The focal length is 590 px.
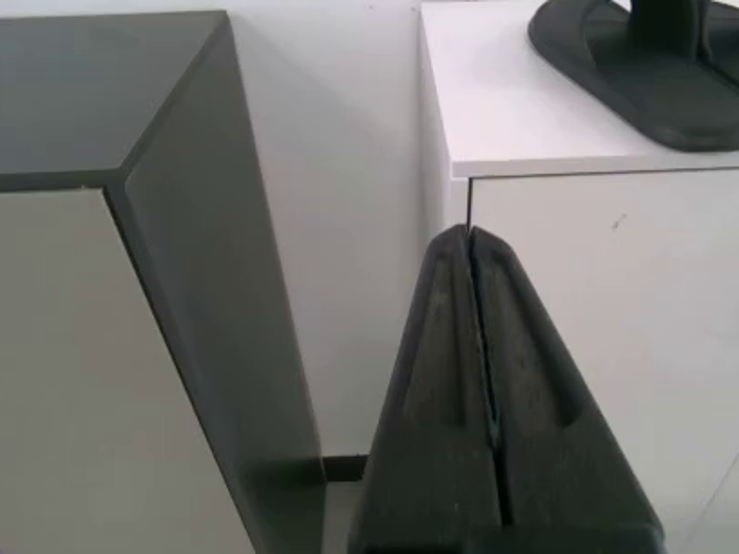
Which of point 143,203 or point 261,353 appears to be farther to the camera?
point 261,353

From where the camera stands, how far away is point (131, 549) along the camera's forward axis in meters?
0.654

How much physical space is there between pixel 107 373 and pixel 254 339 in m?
0.201

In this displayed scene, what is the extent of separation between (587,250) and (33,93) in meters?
0.410

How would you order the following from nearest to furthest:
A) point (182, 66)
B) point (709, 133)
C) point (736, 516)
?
point (709, 133) < point (182, 66) < point (736, 516)

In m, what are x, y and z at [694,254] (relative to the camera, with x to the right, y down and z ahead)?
(0.232, -0.016, 0.404)

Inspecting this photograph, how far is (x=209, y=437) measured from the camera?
1.720 feet

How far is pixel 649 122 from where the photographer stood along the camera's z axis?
354mm

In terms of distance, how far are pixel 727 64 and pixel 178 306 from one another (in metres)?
0.427

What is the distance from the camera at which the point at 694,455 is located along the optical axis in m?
0.561

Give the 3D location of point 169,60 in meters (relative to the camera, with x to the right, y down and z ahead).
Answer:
(-0.156, -0.170, 0.478)

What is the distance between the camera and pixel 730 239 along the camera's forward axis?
396 millimetres

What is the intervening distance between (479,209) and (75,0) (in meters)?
0.470

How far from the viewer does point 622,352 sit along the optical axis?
46.6 centimetres

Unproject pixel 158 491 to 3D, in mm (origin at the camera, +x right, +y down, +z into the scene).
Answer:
(-197, 202, 578)

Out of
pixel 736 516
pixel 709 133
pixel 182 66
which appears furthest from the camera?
pixel 736 516

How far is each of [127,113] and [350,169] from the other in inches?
12.41

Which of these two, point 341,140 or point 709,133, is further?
point 341,140

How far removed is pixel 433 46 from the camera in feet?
1.586

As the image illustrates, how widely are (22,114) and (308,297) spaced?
456 millimetres

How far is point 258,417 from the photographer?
0.660 metres

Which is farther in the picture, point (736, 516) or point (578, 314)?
point (736, 516)

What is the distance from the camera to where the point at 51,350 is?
44.9 cm
